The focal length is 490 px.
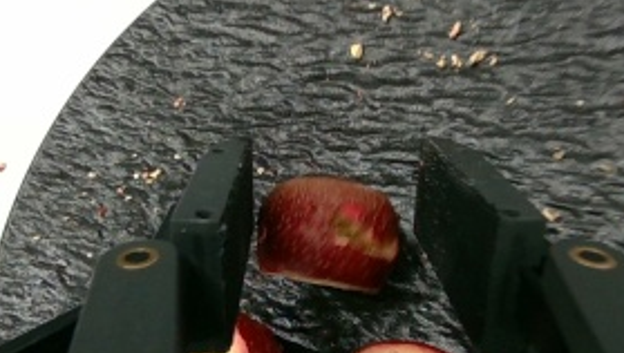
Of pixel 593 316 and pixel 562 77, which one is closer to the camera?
pixel 593 316

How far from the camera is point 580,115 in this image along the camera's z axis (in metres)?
0.11

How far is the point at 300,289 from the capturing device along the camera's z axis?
0.12 metres

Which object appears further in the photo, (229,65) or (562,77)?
(229,65)

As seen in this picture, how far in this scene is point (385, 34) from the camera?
0.14m

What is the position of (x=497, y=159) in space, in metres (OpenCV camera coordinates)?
(0.043, -0.004, 0.113)

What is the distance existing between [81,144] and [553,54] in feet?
0.47

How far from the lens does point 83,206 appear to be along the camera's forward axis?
154mm

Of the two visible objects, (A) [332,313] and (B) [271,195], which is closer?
(B) [271,195]

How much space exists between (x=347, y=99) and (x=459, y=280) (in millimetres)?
69

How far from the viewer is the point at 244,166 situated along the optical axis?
8.8 centimetres

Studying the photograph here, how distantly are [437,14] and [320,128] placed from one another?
0.04 m

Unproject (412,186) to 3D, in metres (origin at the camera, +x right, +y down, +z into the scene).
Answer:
(0.023, 0.002, 0.114)

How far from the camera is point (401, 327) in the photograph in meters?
0.11

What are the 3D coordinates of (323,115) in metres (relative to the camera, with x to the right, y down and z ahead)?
(0.003, -0.018, 0.139)

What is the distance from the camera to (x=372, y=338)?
0.11 m

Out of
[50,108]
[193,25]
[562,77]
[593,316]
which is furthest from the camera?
[50,108]

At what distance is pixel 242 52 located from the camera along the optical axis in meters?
0.16

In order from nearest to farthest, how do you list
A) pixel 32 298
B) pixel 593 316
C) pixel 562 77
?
pixel 593 316 → pixel 562 77 → pixel 32 298

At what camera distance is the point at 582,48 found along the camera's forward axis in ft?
0.36

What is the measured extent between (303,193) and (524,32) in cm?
7.3

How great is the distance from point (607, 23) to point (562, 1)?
12mm
